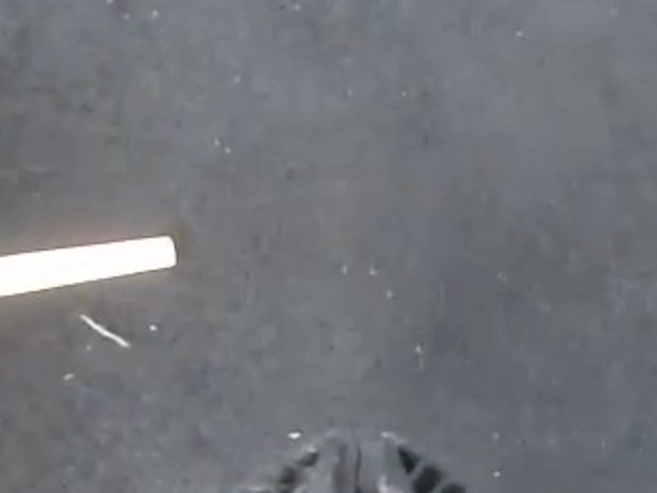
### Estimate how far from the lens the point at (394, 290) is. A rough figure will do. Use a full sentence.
The estimated depth of the point at (394, 290) from the camera is 147mm.

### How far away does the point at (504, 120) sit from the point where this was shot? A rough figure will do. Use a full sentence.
The picture puts the point at (504, 120) at a depth of 147mm.

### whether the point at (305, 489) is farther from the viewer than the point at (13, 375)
Nope.

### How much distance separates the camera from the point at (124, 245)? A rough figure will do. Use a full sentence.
From the lens, the point at (124, 245) is about 152mm away.

